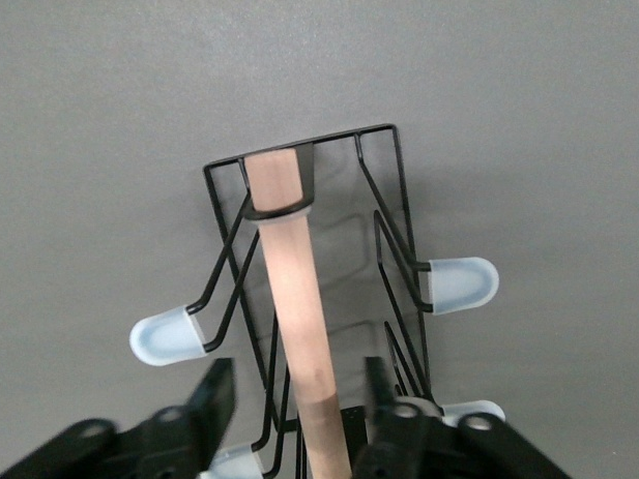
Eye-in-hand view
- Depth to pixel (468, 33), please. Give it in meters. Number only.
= 0.252
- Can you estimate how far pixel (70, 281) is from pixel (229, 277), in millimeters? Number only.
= 116
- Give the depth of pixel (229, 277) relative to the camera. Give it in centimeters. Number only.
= 29.6
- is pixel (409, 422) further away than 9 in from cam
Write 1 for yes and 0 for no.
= 0
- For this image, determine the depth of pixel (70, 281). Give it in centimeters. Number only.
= 29.5
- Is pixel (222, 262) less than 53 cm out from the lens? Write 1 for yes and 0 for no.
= 1
